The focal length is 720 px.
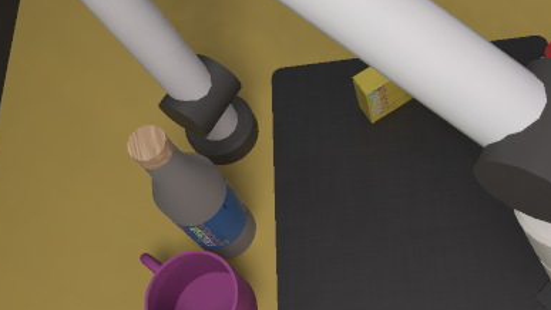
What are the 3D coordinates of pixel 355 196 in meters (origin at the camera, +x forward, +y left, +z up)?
(0.757, -0.085, -0.044)

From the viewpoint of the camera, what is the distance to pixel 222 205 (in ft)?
2.170

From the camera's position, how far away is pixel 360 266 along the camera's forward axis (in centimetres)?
72.7

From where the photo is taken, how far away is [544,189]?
32.0 centimetres

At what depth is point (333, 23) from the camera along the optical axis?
0.330m

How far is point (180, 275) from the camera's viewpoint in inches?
28.63

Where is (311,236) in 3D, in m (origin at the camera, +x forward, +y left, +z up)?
(0.751, -0.038, -0.084)

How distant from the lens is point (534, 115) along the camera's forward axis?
12.65 inches

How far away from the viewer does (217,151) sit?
0.774 meters

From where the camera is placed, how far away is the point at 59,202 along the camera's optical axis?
0.830 meters

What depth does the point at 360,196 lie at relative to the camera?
0.755 m
